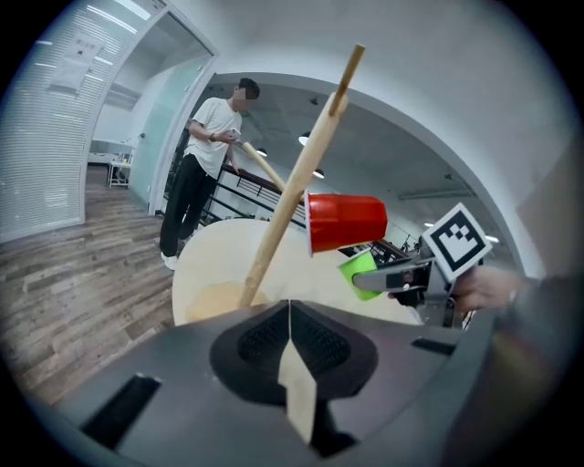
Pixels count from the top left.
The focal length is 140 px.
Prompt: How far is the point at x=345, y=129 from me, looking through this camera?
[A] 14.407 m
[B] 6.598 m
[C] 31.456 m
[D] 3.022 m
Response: [D]

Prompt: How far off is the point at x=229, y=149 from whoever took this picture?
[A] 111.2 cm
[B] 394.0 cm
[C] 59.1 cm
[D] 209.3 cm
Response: [A]

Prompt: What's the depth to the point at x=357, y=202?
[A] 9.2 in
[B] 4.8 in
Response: [B]

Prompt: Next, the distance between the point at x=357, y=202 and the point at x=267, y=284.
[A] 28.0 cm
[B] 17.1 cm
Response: [A]

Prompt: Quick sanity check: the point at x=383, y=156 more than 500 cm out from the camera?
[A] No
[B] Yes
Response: [A]

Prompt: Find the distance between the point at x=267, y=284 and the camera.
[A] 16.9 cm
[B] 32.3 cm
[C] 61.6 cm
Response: [B]

